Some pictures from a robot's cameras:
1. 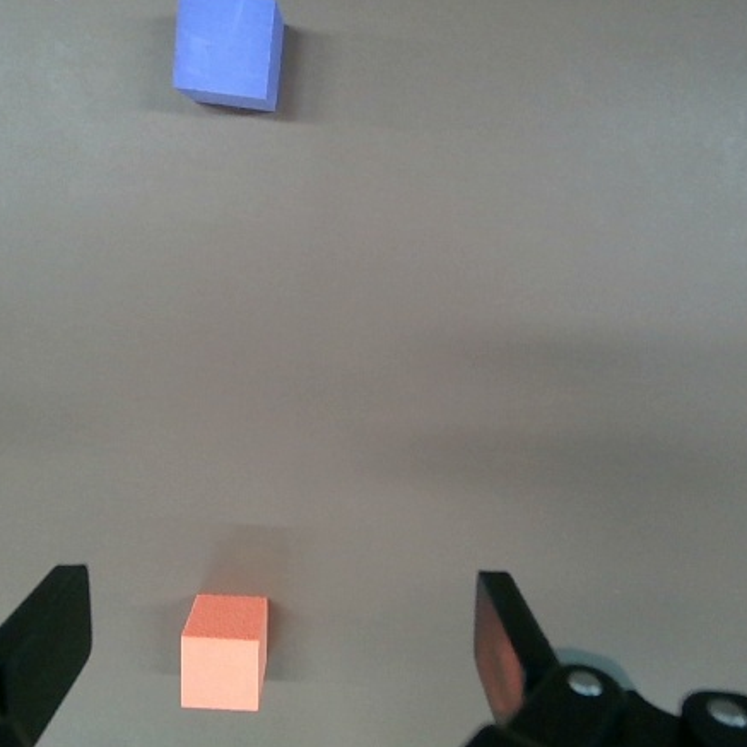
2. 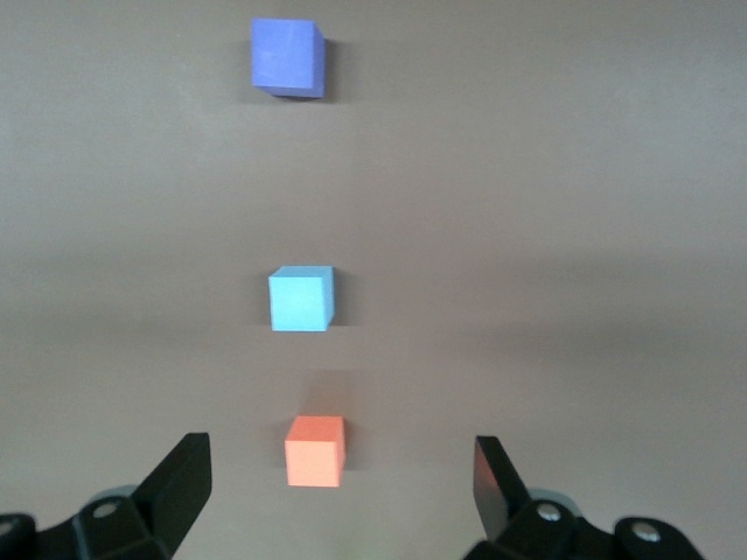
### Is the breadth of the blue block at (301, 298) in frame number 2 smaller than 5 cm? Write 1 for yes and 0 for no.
0

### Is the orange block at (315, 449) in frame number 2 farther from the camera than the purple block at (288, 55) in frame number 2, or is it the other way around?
The orange block

